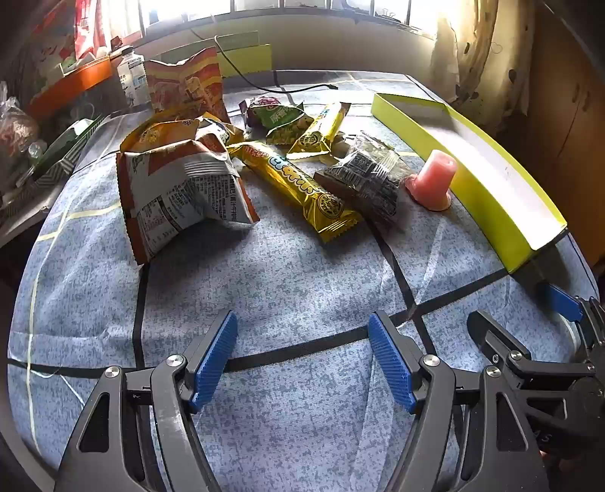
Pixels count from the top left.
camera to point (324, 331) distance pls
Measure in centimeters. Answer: 11.7 centimeters
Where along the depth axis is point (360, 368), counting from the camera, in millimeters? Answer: 105 millimeters
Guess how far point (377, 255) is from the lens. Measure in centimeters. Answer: 14.4 centimeters
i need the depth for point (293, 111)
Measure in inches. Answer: 8.1 inches
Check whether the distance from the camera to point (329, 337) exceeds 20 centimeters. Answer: No
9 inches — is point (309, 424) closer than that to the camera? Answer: Yes
